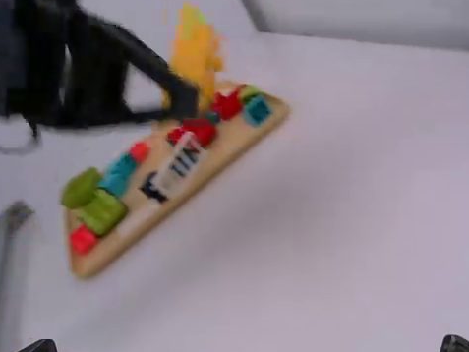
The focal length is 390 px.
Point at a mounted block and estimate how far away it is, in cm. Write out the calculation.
Position in the image: (104, 212)
Edge pixels: (88, 227), (115, 197)
Span in pixels = sqrt((115 - 88)^2 + (227 - 197)^2) = 40 px
True span ≈ 5.7 cm
Depth = focal length * true span / span in pixels = 390 * 5.7 / 40 = 55.6 cm
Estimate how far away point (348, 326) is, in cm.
27.7
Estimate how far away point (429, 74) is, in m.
0.430
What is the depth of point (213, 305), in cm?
36.0
